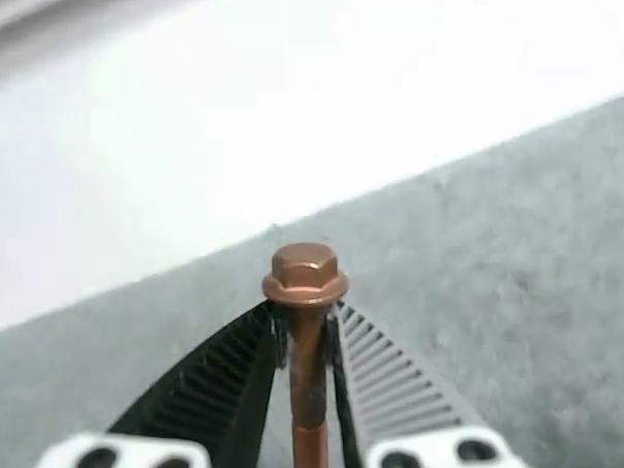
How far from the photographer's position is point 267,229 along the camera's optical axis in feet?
1.67

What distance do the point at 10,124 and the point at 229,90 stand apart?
196 mm

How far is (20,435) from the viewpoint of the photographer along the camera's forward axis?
1.146 feet

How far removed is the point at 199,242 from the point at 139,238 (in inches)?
2.40

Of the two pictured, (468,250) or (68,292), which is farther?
(68,292)

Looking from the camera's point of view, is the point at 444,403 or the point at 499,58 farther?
the point at 499,58

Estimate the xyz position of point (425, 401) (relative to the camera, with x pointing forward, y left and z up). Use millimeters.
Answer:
(87, -21, -31)

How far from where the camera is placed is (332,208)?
0.51 m

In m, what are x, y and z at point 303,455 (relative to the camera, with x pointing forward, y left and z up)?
(0.131, 0.002, -0.063)

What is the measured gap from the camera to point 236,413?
0.289ft

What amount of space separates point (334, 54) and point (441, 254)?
0.674ft

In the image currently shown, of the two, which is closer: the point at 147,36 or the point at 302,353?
the point at 302,353

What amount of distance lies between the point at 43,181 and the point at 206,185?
0.15m

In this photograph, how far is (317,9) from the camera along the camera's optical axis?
40.7cm

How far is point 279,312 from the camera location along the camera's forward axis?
11.6 cm

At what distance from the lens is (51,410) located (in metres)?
0.37

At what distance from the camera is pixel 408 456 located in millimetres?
74
